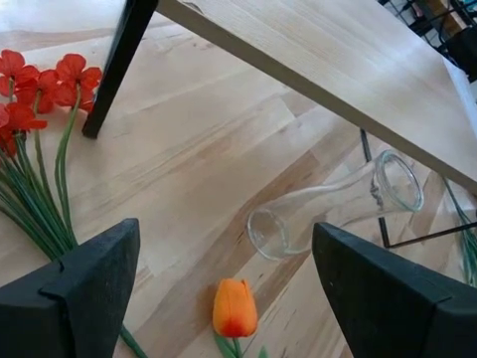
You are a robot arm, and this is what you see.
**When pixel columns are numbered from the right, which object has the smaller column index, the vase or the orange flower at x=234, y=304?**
the vase

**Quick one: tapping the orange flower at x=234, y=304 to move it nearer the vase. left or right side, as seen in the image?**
left

